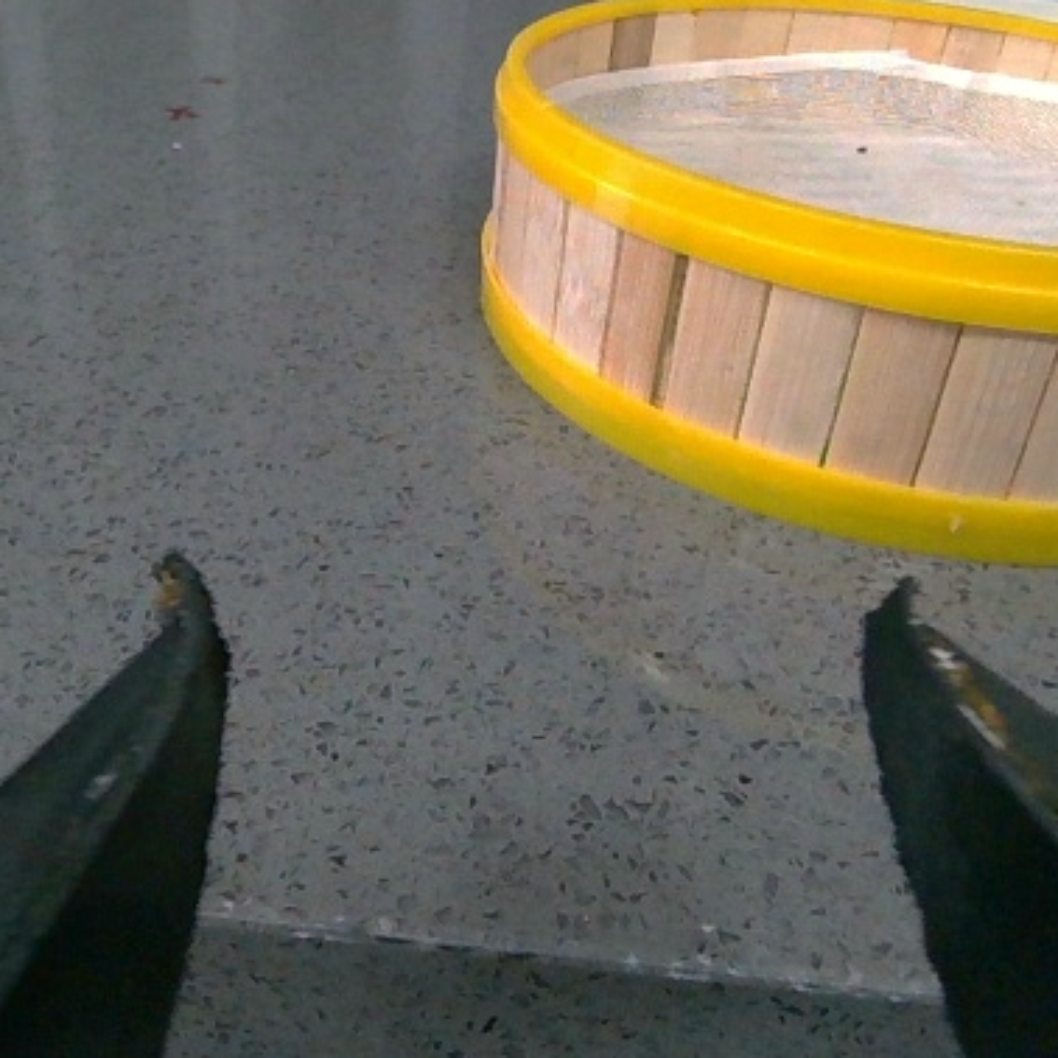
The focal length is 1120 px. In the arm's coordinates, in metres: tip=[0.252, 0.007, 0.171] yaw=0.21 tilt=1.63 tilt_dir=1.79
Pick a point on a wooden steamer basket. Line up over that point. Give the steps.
Wooden steamer basket: at (883, 393)
Spot straight below the gripper: below the picture
Gap right in the picture ~ 0.079 m
Gap up in the picture ~ 0.114 m
Picture right, in the arm's axes = (cos(yaw), sin(yaw)) = (cos(0.21), sin(0.21)) = (0.978, 0.208)
Picture up, in the arm's axes = (-sin(yaw), cos(yaw)) = (-0.208, 0.978)
Move = gap right * picture right + gap up * picture up = 0.079 * (0.978, 0.208) + 0.114 * (-0.208, 0.978) = (0.054, 0.128) m
Target = tip + move = (0.252, 0.007) + (0.054, 0.128) = (0.306, 0.135) m
Distance to move = sqrt(0.054**2 + 0.128**2) = 0.139 m
Lined up before the move (within 0.02 m)? 0.139 >= 0.02, so no
